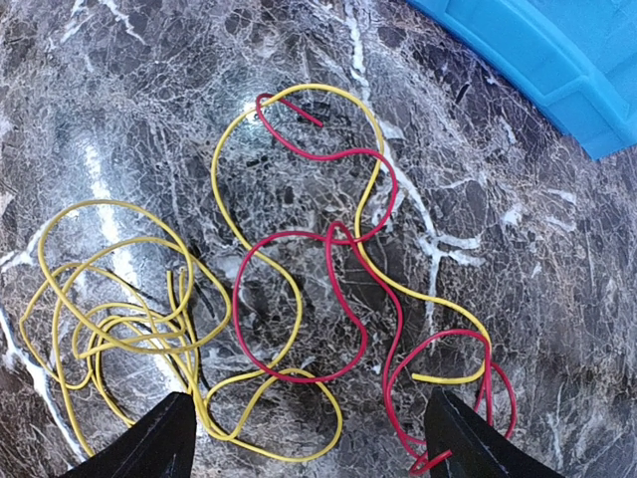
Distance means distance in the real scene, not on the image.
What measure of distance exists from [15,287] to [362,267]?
18.8cm

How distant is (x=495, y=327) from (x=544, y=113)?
0.387 feet

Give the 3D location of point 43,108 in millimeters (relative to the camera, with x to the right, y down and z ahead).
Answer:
(-160, -79, 152)

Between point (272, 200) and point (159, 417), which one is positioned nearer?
point (159, 417)

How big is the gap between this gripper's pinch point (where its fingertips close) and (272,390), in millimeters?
51

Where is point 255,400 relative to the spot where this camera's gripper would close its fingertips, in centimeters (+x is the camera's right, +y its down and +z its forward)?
(-2.4, 1.9, 4.5)

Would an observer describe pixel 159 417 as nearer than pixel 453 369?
Yes

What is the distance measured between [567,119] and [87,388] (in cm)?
27.4

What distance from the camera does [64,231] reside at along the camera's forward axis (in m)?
0.14

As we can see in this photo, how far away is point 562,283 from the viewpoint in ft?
0.48

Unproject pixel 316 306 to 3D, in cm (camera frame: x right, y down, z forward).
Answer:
(0.3, 2.8, 14.4)

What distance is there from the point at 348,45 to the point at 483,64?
7.8 centimetres

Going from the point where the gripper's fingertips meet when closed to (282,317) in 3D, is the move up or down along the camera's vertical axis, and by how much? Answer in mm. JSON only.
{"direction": "up", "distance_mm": 19}

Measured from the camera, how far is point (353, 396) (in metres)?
0.14

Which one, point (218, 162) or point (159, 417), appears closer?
point (159, 417)

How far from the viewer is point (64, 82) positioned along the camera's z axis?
0.15 meters

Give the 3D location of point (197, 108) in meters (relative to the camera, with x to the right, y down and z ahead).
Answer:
(-0.054, -0.064, 0.152)

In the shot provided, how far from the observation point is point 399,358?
0.467ft

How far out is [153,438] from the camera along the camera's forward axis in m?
0.07

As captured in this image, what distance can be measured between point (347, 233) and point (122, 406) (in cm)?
13.6

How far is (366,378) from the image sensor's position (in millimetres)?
141

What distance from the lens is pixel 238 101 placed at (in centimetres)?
15.3

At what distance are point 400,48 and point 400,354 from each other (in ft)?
0.50

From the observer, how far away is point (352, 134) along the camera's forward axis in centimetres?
15.2

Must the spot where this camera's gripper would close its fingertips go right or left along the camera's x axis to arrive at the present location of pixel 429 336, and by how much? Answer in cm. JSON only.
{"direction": "right", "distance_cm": 5.4}
